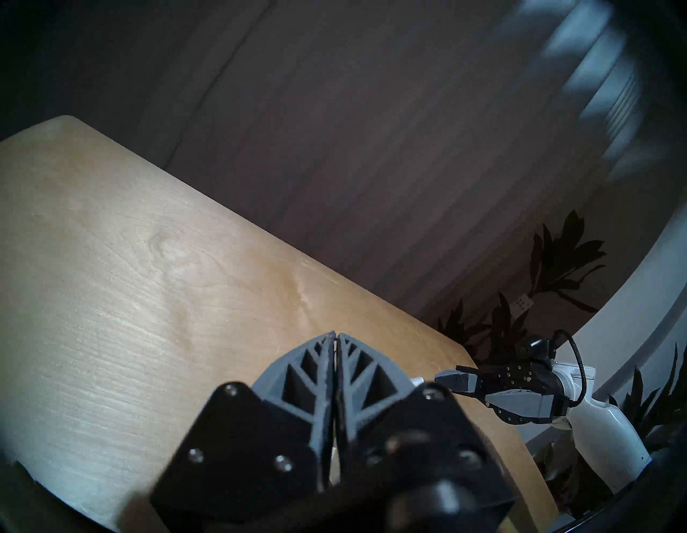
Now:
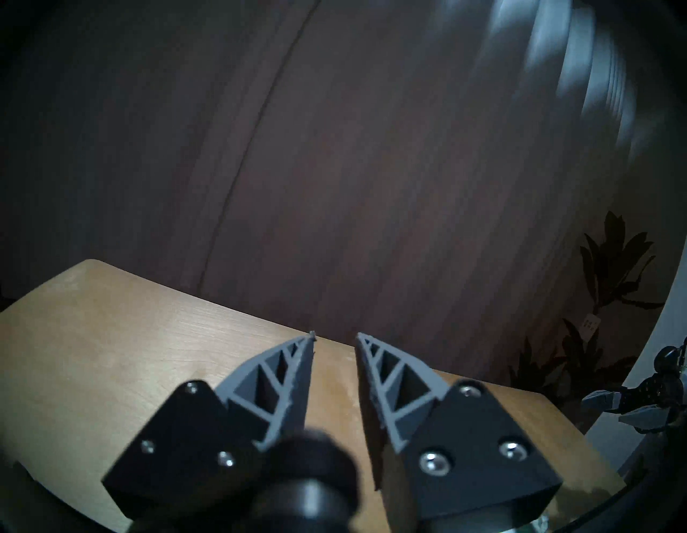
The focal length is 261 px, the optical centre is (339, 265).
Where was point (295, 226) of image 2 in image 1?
[273, 135]
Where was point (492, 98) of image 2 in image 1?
[501, 68]
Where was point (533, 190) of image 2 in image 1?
[510, 168]
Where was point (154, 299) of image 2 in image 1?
[124, 163]
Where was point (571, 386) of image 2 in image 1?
[490, 353]
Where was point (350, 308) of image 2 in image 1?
[311, 233]
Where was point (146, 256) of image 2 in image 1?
[113, 134]
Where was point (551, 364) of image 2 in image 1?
[477, 328]
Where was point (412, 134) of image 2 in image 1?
[415, 75]
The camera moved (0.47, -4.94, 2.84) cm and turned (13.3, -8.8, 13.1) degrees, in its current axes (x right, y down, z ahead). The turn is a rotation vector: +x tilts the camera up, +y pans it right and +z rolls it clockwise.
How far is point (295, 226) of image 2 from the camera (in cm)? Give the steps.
Match in image 1: (273, 135)
Lens distortion: small
With the camera's turn undone = (273, 135) rotated by (-13.3, 8.8, -13.1) degrees = (299, 218)
Parallax in y = 218 − 226 = -8 px, too small to triangulate
Depth ≈ 97.0 cm
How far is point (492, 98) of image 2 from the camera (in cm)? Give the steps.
Match in image 1: (501, 68)
Lens distortion: too large to triangulate
Depth ≈ 93.6 cm
